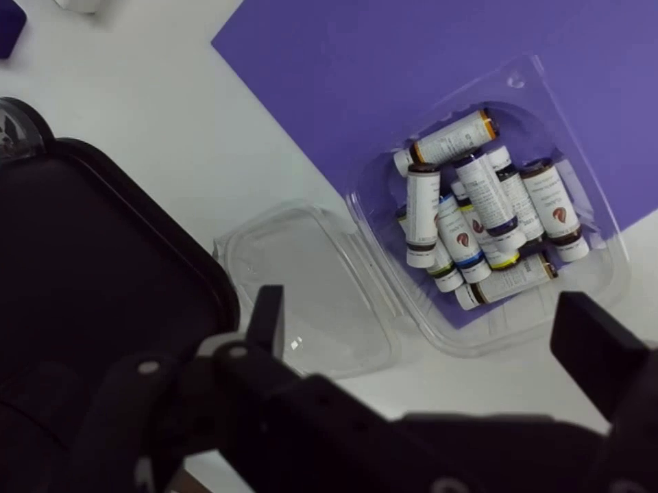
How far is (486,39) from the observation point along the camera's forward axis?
365 millimetres

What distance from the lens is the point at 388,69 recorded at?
391 mm

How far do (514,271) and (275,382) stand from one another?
1.091 feet

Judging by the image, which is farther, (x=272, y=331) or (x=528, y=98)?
(x=528, y=98)

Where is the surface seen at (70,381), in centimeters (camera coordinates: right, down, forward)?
(-16.5, 8.7, 32.1)

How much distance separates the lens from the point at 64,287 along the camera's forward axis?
37.7 cm

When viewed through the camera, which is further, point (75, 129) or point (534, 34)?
point (75, 129)

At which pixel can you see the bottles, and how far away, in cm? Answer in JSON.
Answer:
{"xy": [483, 192], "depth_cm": 35.9}

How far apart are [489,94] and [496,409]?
28.6 cm

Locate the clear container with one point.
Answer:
[475,335]

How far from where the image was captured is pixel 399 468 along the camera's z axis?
7.3cm

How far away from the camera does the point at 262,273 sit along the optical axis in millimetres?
490

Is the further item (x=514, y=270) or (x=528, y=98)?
(x=514, y=270)

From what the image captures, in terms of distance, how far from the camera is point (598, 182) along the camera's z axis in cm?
37.8

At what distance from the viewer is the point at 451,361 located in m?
0.468

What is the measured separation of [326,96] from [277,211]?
112mm

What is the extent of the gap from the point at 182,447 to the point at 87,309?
307 mm

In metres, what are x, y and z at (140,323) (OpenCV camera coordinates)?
(-0.156, 0.064, 0.416)

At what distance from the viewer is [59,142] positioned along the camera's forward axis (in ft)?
1.612
